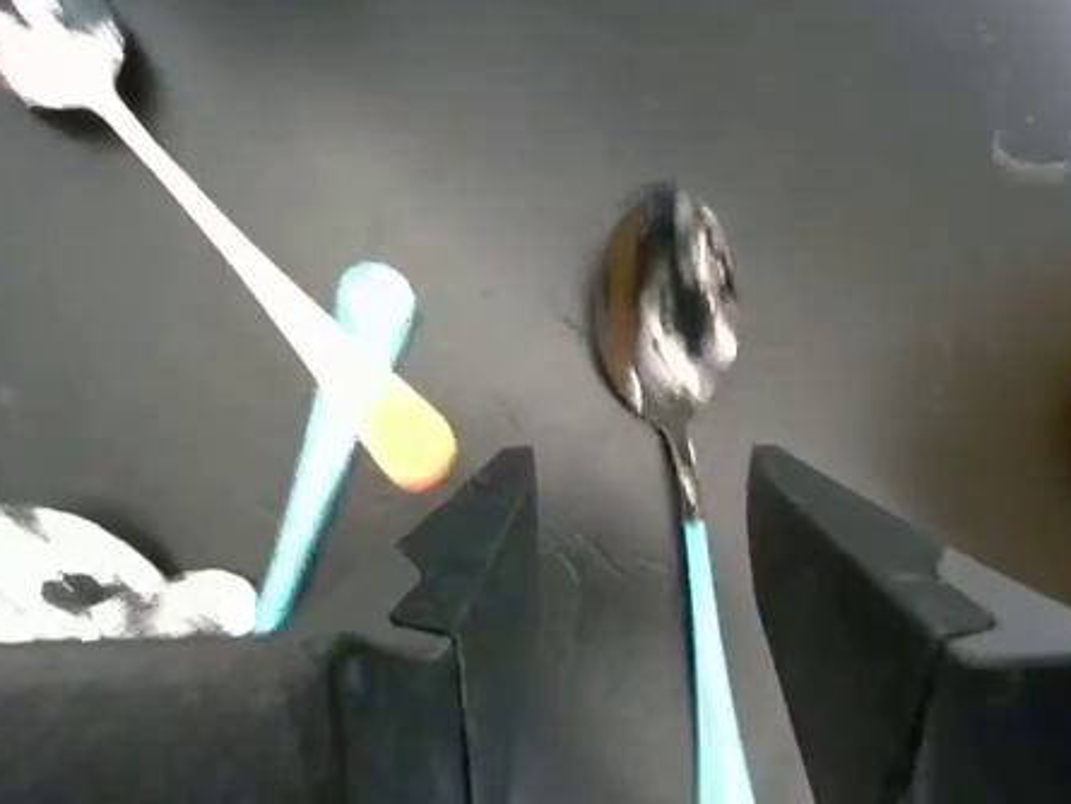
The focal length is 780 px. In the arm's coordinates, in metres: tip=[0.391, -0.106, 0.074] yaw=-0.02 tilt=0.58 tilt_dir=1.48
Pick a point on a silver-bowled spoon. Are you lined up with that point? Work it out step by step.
Silver-bowled spoon: pixel (665, 321)
Spot straight below the gripper: (594, 517)
Offset right in the picture: about 0.016 m
Offset up in the picture: about 0.044 m
Picture right, in the arm's axes = (cos(yaw), sin(yaw)) = (cos(-0.02), sin(-0.02)) = (1.000, -0.020)
Picture up, in the arm's axes = (-sin(yaw), cos(yaw)) = (0.020, 1.000)
Move = offset right * picture right + offset up * picture up = 0.016 * (1.000, -0.020) + 0.044 * (0.020, 1.000) = (0.017, 0.044) m
New position = tip + move = (0.391, -0.106) + (0.017, 0.044) = (0.408, -0.062) m
Distance to move = sqrt(0.017^2 + 0.044^2) = 0.047 m
Lined up (within 0.02 m)? 0.047 >= 0.02, so no
